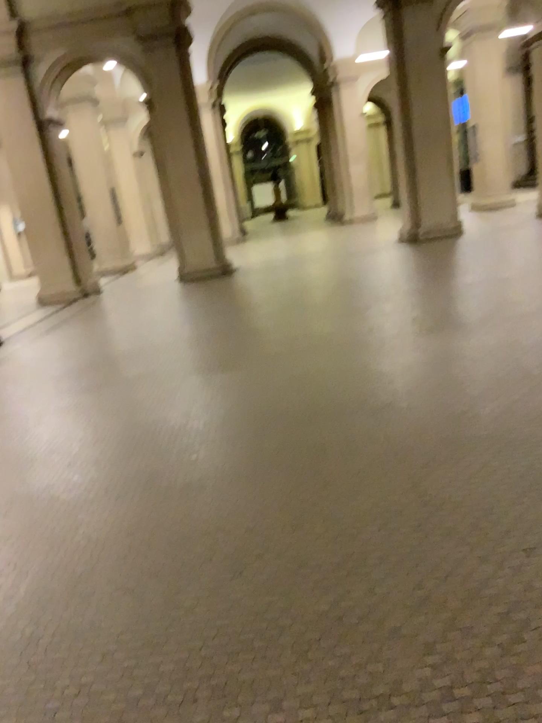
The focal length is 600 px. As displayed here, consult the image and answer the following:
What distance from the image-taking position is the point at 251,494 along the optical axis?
9.04ft

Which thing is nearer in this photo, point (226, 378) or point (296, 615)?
point (296, 615)

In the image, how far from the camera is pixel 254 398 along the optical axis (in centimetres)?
411

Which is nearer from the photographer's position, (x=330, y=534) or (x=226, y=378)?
(x=330, y=534)

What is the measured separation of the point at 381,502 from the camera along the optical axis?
2488 millimetres

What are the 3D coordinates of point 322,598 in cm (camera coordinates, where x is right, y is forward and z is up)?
(17, 197, -80)

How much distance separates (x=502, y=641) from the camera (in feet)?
5.49

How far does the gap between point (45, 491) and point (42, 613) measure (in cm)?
112

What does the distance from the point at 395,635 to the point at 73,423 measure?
10.0ft

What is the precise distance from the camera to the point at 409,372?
161 inches

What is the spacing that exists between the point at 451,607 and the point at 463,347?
9.40ft

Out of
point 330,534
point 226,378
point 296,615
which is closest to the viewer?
point 296,615

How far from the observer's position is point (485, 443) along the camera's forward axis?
287 centimetres

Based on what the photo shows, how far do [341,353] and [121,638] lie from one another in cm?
319

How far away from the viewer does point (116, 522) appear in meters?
2.72

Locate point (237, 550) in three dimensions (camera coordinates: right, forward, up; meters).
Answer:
(-0.13, 2.32, -0.76)

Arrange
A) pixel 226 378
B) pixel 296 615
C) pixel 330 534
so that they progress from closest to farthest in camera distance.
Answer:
pixel 296 615 < pixel 330 534 < pixel 226 378

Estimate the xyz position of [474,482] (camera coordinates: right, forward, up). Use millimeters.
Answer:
(858, 2523, -542)

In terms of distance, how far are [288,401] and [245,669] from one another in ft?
7.55

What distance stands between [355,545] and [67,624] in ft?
3.44

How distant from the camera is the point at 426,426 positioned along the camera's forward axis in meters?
3.18

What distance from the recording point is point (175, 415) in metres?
4.05
